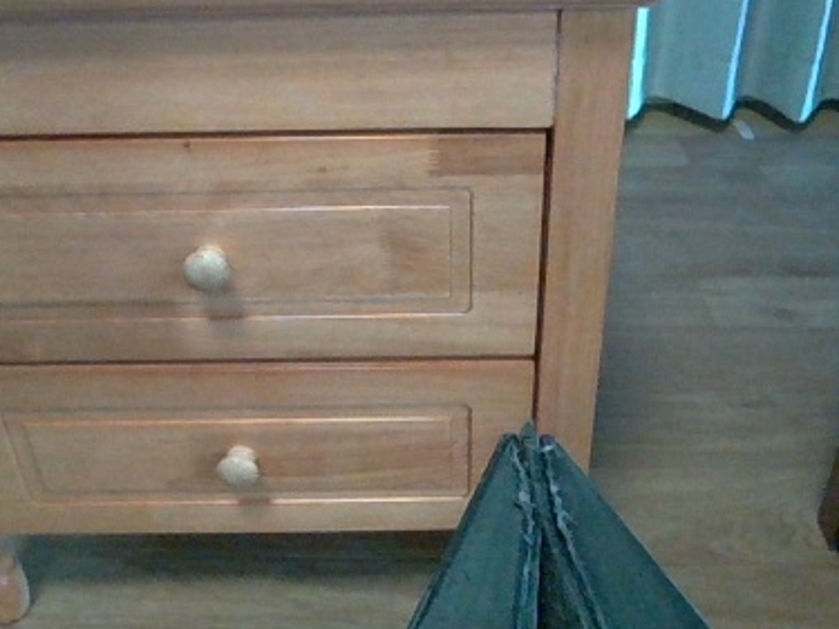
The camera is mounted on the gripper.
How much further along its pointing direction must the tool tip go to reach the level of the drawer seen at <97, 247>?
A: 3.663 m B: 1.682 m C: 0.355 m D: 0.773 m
C: 0.355 m
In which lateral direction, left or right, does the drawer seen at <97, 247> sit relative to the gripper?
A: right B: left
B: left
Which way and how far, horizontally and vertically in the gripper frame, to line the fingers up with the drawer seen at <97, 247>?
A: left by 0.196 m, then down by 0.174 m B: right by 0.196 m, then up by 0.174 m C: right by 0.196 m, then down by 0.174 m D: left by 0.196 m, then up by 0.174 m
A: left by 0.196 m, then down by 0.174 m
